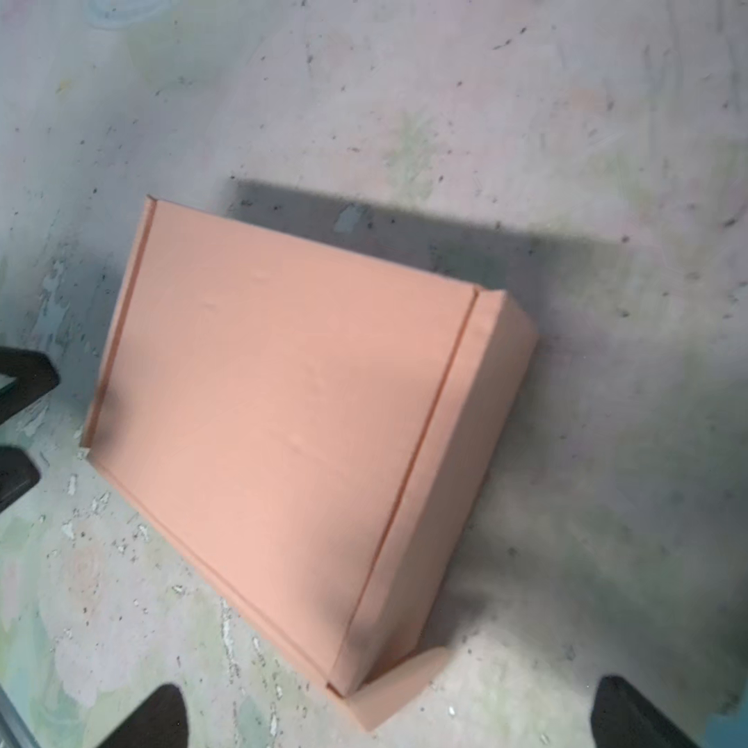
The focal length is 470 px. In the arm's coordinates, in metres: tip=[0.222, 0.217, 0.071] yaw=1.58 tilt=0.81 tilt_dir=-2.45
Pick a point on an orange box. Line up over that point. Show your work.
Orange box: at (309, 377)
Going straight down, the gripper lands at: (485, 636)
Gap right in the picture: about -0.030 m
Gap up in the picture: about 0.069 m
Picture right, in the arm's axes = (cos(yaw), sin(yaw)) = (cos(1.58), sin(1.58)) = (-0.009, 1.000)
Picture up, in the arm's axes = (-sin(yaw), cos(yaw)) = (-1.000, -0.009)
Move = gap right * picture right + gap up * picture up = -0.030 * (-0.009, 1.000) + 0.069 * (-1.000, -0.009) = (-0.069, -0.031) m
Target = tip + move = (0.222, 0.217) + (-0.069, -0.031) = (0.153, 0.186) m
Distance to move = sqrt((-0.069)^2 + (-0.031)^2) = 0.076 m
Lined up before moving (within 0.02 m)? 0.076 >= 0.02, so no
